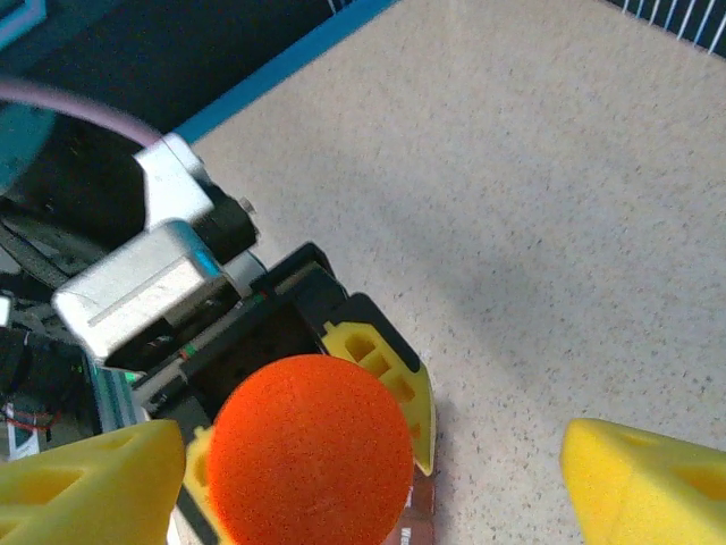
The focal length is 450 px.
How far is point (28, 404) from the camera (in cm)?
46.5
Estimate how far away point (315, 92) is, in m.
0.61
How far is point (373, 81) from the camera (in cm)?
58.8
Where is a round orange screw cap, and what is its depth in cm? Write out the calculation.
Position in the image: (311, 459)
Opposite edges: (210, 449), (411, 449)
Apparent size = 411 - 210 = 201 px
True size ~ 4.7 cm
Distance = focal length * true size / apparent size = 450 * 4.7 / 201 = 10.5 cm
